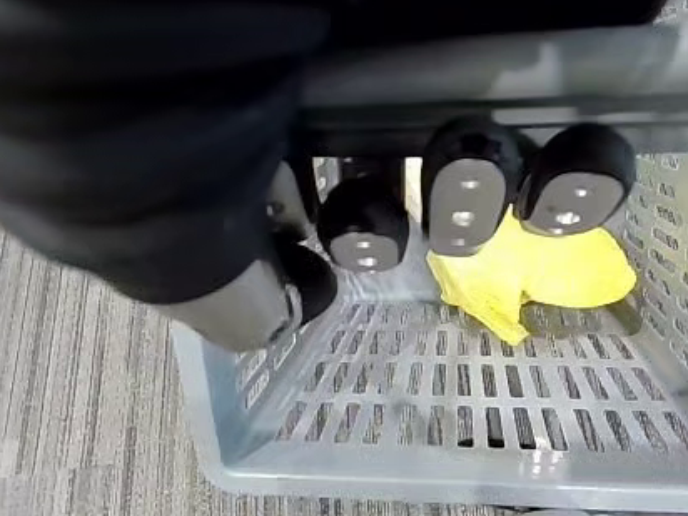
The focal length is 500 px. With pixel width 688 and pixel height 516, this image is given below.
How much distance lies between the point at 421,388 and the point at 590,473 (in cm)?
9.5

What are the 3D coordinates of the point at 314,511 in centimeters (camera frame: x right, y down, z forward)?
(-3.4, 30.2, 59.6)

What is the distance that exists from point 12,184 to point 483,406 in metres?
0.265

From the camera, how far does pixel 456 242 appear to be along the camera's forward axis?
0.321ft

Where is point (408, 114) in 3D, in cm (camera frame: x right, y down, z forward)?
(1.1, -2.3, 8.3)

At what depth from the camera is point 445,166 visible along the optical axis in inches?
3.12

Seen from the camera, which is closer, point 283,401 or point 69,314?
point 283,401

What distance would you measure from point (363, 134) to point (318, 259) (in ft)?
0.107

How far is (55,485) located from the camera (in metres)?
0.680

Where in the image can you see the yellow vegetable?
(551, 274)

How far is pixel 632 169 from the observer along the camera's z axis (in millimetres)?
81

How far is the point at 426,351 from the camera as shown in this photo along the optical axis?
0.315 meters

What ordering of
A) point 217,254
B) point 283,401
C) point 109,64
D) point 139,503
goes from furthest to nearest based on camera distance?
point 139,503 > point 283,401 > point 217,254 > point 109,64

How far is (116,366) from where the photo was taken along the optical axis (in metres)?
0.726

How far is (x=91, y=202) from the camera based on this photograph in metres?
0.058

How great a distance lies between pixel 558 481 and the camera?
0.768ft

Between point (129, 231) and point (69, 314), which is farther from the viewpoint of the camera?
point (69, 314)
